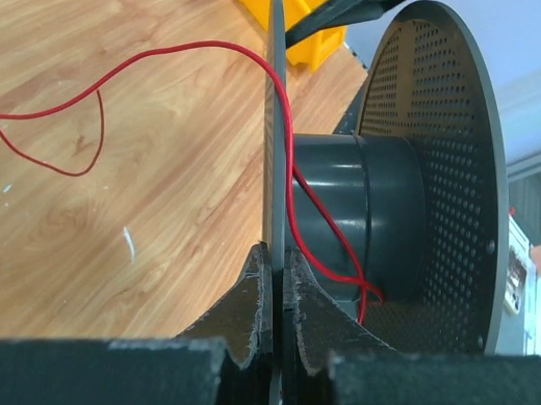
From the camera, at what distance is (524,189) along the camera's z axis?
365.7 cm

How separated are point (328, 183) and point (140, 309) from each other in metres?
0.27

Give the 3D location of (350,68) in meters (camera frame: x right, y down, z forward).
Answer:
(0.136, -0.229, 0.760)

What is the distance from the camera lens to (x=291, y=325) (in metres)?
0.08

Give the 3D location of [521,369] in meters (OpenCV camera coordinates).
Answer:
(0.018, 0.012, 0.032)

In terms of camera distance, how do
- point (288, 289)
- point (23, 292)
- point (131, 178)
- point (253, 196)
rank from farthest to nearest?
point (253, 196) → point (131, 178) → point (23, 292) → point (288, 289)

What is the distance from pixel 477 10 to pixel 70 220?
699 millimetres

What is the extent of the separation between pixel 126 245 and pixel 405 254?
290mm

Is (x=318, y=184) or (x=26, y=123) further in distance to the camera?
(x=26, y=123)

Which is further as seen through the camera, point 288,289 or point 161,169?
point 161,169

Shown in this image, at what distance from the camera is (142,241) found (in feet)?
1.36

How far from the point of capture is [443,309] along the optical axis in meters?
0.15

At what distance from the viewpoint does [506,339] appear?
2.578 ft

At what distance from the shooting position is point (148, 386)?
0.103 ft

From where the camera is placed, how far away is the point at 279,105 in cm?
12.9

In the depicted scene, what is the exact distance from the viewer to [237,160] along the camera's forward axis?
524 millimetres

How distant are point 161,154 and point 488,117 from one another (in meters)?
0.37

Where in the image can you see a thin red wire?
[146,54]
